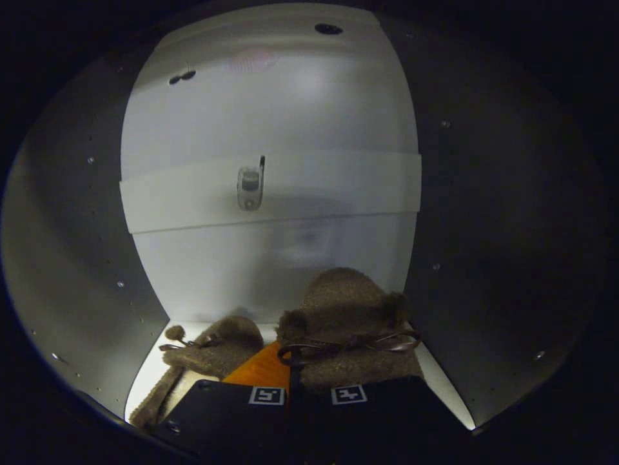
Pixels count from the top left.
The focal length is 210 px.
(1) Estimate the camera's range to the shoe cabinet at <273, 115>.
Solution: Approximately 159 millimetres
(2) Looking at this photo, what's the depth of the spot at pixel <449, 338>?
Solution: Approximately 139 millimetres
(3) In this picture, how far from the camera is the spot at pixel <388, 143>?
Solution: Approximately 176 millimetres
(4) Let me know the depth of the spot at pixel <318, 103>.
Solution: Approximately 159 millimetres
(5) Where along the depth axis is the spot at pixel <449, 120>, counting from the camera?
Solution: Approximately 123 millimetres
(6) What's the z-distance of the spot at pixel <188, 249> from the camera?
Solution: Approximately 197 millimetres
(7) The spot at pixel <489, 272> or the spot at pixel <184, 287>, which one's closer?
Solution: The spot at pixel <489, 272>
